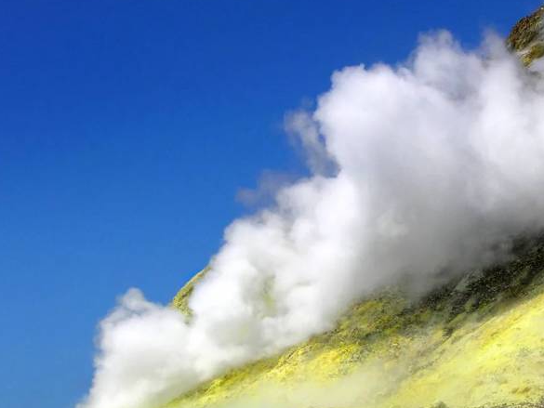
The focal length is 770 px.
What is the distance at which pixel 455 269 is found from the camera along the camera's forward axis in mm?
53209

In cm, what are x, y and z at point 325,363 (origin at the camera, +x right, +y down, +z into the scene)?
(360, 1066, 5132)

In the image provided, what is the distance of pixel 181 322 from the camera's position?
240 feet

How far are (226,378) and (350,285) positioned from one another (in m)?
11.9

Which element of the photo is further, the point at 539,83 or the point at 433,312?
the point at 539,83

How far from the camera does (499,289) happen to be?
47.1 m

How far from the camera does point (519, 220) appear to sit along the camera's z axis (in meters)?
52.7

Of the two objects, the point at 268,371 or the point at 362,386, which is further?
the point at 268,371

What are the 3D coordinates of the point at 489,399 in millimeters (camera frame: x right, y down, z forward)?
(9558, 8577, 33735)

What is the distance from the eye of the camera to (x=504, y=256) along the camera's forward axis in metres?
50.7

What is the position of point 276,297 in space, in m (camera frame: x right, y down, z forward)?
(0.40, 7.94, 65.09)

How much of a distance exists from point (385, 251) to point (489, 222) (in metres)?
8.31

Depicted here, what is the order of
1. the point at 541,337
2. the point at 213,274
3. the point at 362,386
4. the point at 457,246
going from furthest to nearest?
the point at 213,274
the point at 457,246
the point at 362,386
the point at 541,337

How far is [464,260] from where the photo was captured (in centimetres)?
5325

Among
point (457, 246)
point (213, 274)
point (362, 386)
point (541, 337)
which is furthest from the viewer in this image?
point (213, 274)

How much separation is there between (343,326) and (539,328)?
754 inches

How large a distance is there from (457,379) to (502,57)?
4351 cm

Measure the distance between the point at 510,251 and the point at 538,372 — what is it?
17.7 meters

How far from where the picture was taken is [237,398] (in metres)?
53.3

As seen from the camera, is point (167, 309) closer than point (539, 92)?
No

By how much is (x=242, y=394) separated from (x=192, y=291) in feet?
82.7

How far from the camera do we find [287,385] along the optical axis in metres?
51.1

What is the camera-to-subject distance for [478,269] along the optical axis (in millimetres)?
51284
